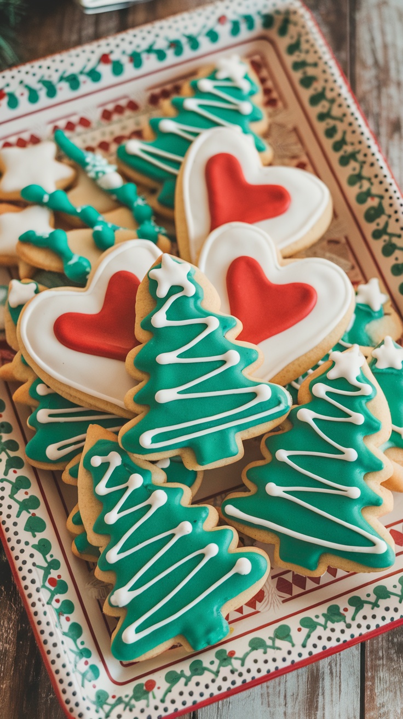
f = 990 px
I'm curious how wide the red heart icing center near (265, 301) is. Use millimetres. 34 mm
Now find how far the heart-shaped cookie near (88, 329) is from the decorated sugar cookie near (160, 555). Use millimetres. 93 mm
Range to the green tree cookie with white drizzle near (323, 474), in millimetres? 377 mm
